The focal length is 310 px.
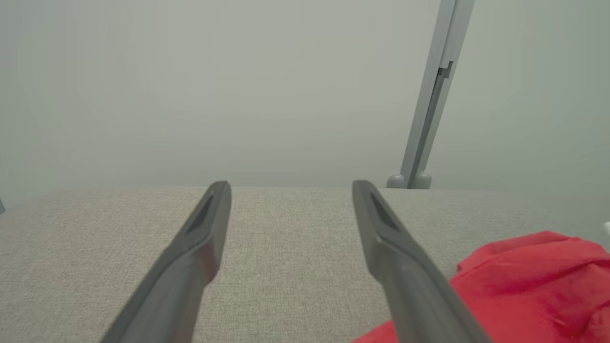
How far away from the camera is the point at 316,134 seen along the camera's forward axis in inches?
26.66

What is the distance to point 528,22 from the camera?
0.606 meters

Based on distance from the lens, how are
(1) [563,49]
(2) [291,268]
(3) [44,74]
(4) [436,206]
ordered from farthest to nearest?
(1) [563,49] → (3) [44,74] → (4) [436,206] → (2) [291,268]

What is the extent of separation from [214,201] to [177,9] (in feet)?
1.889

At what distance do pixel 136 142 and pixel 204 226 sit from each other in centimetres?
66.2

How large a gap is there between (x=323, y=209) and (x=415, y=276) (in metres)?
0.298

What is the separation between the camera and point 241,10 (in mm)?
551

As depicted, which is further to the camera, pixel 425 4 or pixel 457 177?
pixel 457 177

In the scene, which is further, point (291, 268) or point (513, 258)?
point (291, 268)

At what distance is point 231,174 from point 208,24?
31.3 centimetres

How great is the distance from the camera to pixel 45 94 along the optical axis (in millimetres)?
583

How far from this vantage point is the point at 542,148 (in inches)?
29.40

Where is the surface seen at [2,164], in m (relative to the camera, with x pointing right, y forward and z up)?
(-0.671, 0.644, 0.015)

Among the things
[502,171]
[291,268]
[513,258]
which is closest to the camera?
[513,258]

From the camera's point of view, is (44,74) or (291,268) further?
(44,74)

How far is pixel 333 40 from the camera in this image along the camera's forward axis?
1.931 feet

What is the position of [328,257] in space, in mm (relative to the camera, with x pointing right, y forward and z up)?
(22, 287, -80)

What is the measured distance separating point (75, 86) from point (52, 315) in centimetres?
52.7

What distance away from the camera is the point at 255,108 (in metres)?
0.638

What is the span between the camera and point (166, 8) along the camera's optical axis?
1.760 ft

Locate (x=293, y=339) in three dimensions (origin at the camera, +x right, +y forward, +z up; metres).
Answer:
(-0.008, 0.212, -0.116)

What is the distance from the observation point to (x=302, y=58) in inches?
23.60

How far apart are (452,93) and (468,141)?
0.132m
